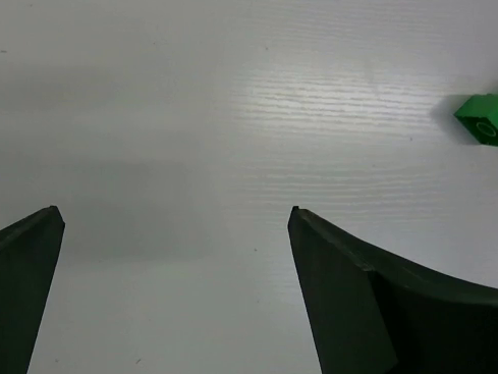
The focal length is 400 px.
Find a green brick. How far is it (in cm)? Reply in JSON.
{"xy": [486, 116], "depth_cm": 25.0}
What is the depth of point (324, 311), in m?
0.111
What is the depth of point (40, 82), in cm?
26.8
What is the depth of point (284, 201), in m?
0.282
